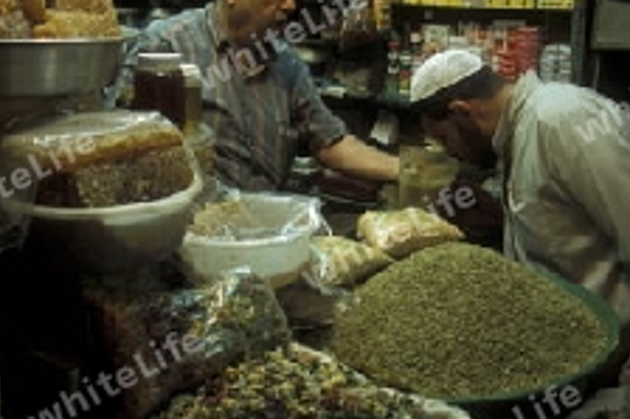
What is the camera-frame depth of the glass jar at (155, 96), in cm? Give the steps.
Edges: (177, 54), (177, 127)
True span across the line of sight ≈ 16.2 cm
Apparent span = 127 - 54 = 73 px
Focal length ≈ 830 px
Depth = focal length * true span / apparent span = 830 * 16.2 / 73 = 184.2 cm
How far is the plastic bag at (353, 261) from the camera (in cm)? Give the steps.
Edges: (309, 261), (389, 261)
True span across the line of sight ≈ 19.2 cm
Apparent span = 389 - 309 = 80 px
Depth = focal length * true span / apparent span = 830 * 19.2 / 80 = 199.2 cm
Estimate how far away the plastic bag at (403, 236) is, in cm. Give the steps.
Edges: (357, 238), (458, 228)
True span across the line of sight ≈ 26.8 cm
Apparent span = sqrt((458 - 357)^2 + (238 - 228)^2) = 101 px
Depth = focal length * true span / apparent span = 830 * 26.8 / 101 = 220.2 cm
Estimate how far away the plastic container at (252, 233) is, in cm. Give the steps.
Edges: (185, 233), (313, 242)
True span across the line of sight ≈ 25.6 cm
Apparent span = sqrt((313 - 185)^2 + (242 - 233)^2) = 128 px
Depth = focal length * true span / apparent span = 830 * 25.6 / 128 = 166.0 cm
